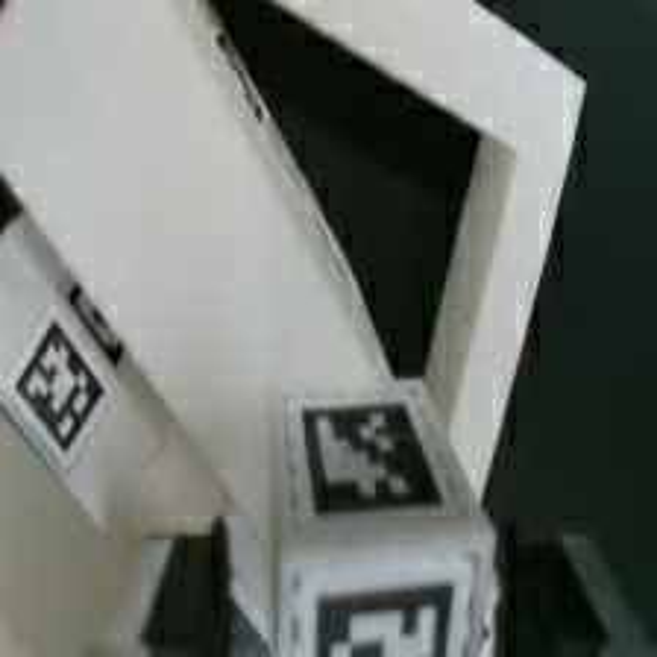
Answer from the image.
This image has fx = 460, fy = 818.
camera range to the surface at (438,192): 0.191 meters.
estimated depth of the surface at (285,409): 0.085 meters.
distance camera to the surface at (285,33): 0.172 meters.
the surface at (277,101) depth estimate: 0.176 meters.
measured depth of the surface at (373,51): 0.149 meters.
